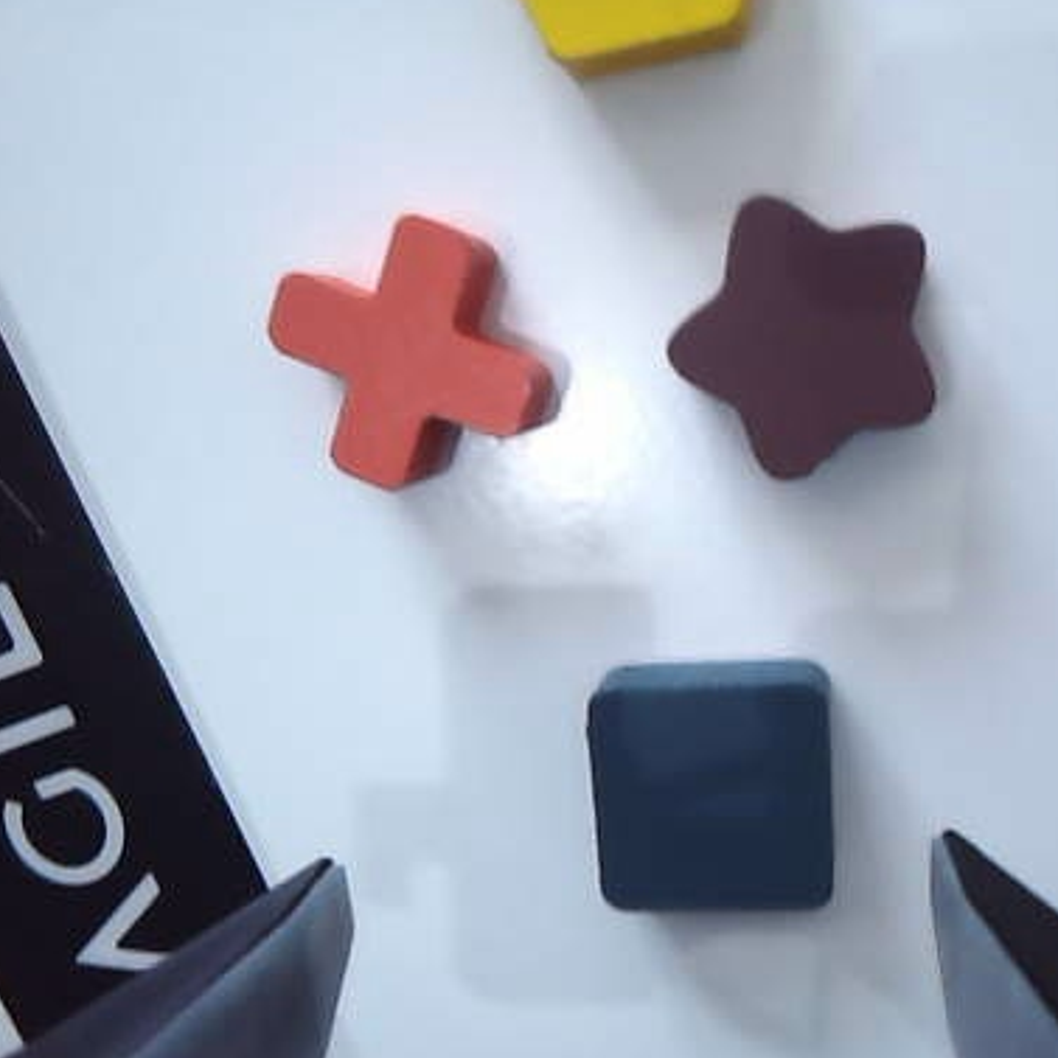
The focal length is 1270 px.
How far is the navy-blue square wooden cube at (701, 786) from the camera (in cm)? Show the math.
Actual size ≈ 3.3 cm
Edge pixels: (592, 790), (828, 783)
Apparent size = √((828 - 592)² + (790 - 783)²) = 236 px
Depth = focal length × actual size / apparent size = 1270 × 3.3 / 236 = 17.8 cm
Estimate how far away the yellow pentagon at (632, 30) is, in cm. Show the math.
Actual size ≈ 2.5 cm
Edge pixels: (543, 30), (742, 30)
Apparent size = 742 - 543 = 199 px
Depth = focal length × actual size / apparent size = 1270 × 2.5 / 199 = 16.0 cm
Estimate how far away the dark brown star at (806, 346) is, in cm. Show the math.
Actual size ≈ 3.1 cm
Edge pixels: (780, 474), (830, 230)
Apparent size = √((830 - 780)² + (474 - 230)²) = 249 px
Depth = focal length × actual size / apparent size = 1270 × 3.1 / 249 = 15.8 cm
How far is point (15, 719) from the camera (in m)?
0.24
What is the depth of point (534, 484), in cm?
18.5
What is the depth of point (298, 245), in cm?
17.9
